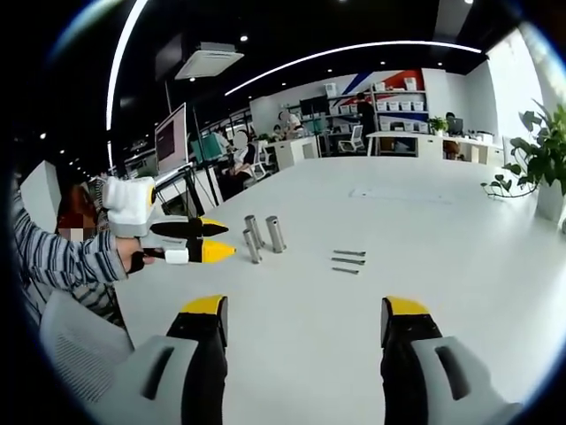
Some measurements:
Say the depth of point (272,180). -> 81 centimetres
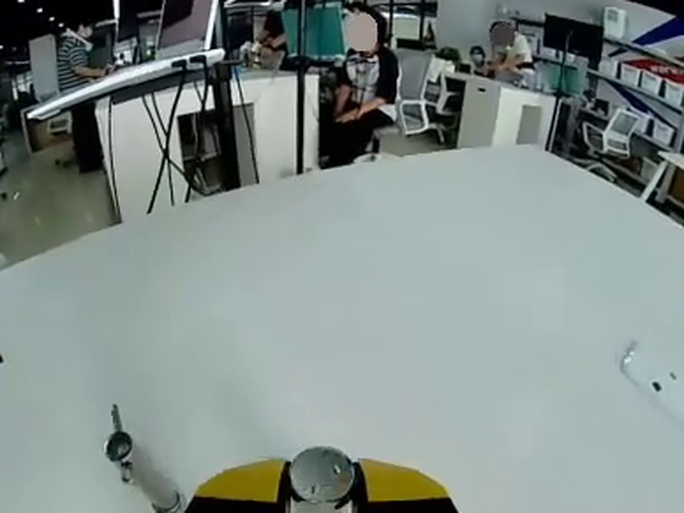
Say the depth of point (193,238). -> 35 centimetres
